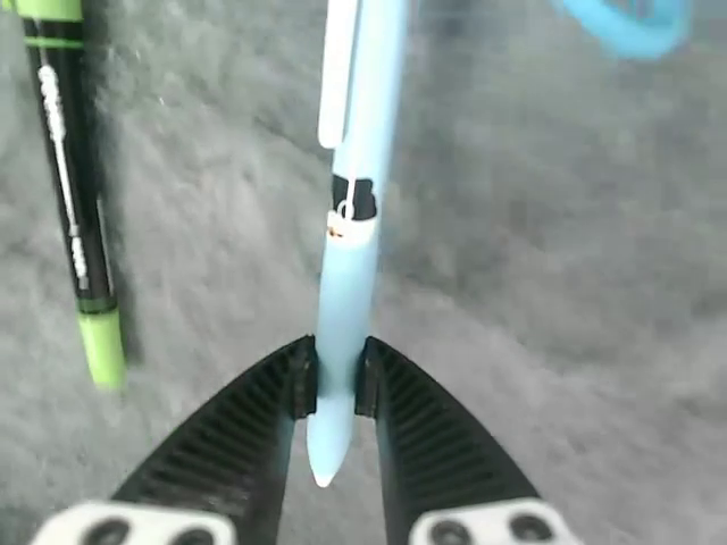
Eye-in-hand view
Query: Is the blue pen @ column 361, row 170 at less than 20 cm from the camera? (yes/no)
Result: Yes.
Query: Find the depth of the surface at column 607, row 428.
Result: Around 17.0 cm.
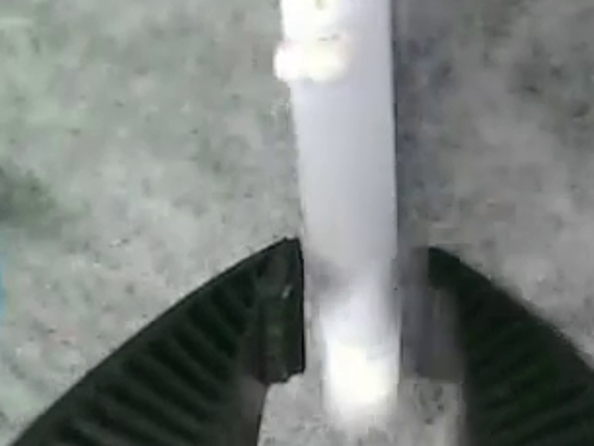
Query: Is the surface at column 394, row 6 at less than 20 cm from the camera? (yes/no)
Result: Yes.
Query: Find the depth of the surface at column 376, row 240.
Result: Around 12.0 cm.
